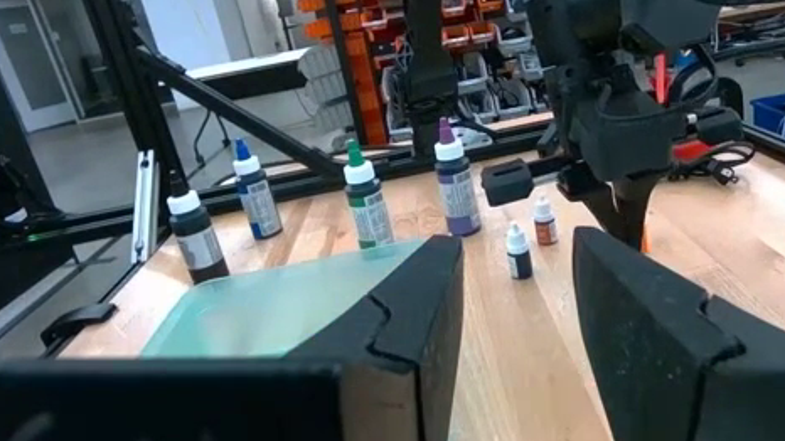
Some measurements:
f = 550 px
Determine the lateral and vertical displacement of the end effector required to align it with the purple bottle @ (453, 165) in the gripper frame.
Left: 0.9 inches, then down: 5.6 inches.
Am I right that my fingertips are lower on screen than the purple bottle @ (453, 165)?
Yes.
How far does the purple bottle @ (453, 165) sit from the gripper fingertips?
16.8 inches.
